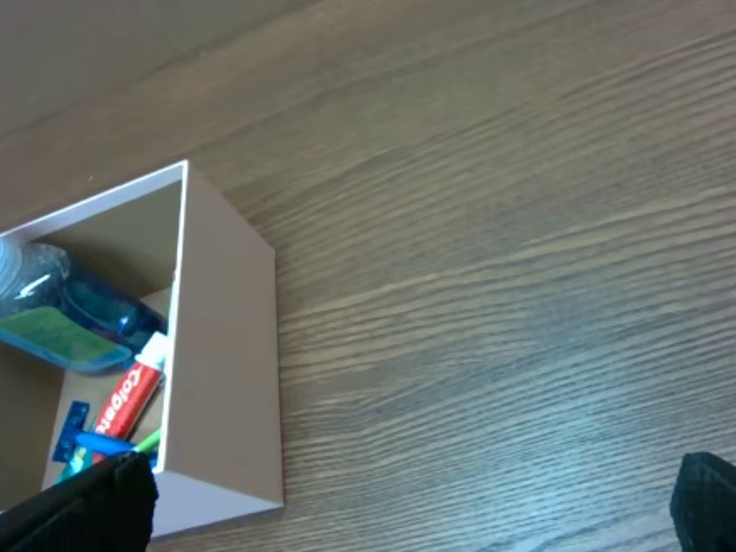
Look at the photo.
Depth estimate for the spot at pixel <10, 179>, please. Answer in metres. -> It's about 0.624 m away.
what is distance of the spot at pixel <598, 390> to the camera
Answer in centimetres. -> 27.8 cm.
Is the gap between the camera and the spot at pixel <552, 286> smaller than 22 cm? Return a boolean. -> False
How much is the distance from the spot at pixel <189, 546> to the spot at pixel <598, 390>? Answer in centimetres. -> It's about 24.8 cm.
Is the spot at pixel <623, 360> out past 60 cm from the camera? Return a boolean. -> False
